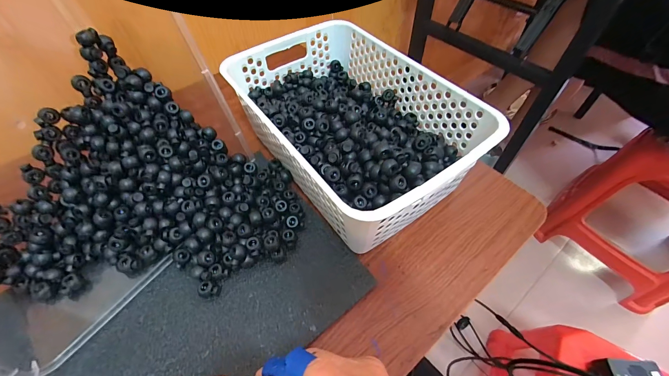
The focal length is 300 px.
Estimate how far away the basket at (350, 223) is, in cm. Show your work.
Edges: (260, 43), (410, 224)
Physical size ≈ 29.3 cm
Size in the image = √((410 − 260)² + (224 − 43)²) = 235 px
Depth = focal length × physical size ÷ size in the image = 300 × 29.3 ÷ 235 = 37.4 cm
